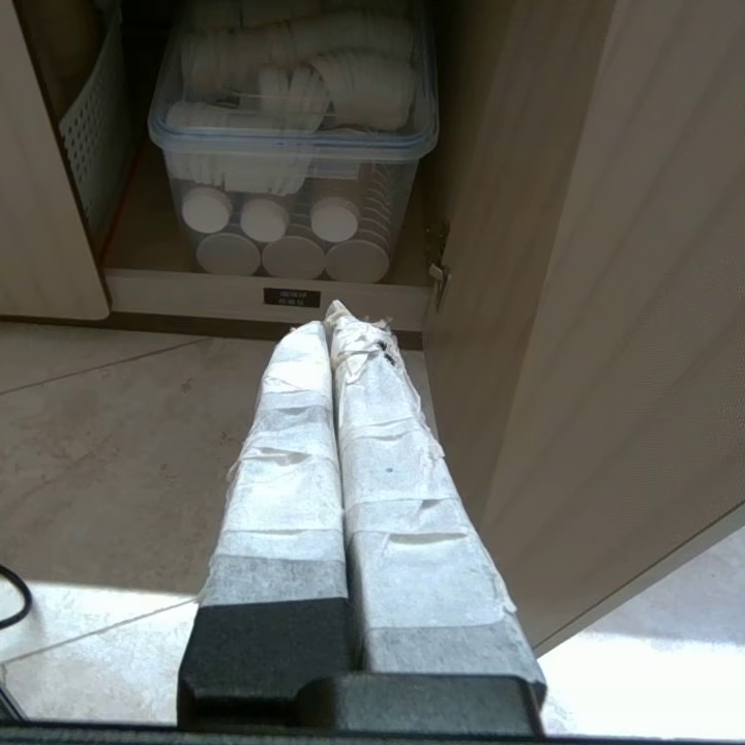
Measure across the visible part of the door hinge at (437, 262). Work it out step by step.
Actual size ≈ 10.4 cm
Edge pixels: (437, 224), (439, 311)
Size in the image = √((439 − 437)² + (311 − 224)²) = 87 px
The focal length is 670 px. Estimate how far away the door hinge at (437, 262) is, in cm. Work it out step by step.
Distance from the camera = focal length × actual size / size in the image = 670 × 10.4 / 87 = 80.1 cm
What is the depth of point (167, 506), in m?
0.79
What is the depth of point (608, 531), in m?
0.39
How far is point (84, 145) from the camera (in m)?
0.80
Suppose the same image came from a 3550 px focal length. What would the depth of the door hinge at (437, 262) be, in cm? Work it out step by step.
Distance from the camera = focal length × actual size / size in the image = 3550 × 10.4 / 87 = 424.4 cm
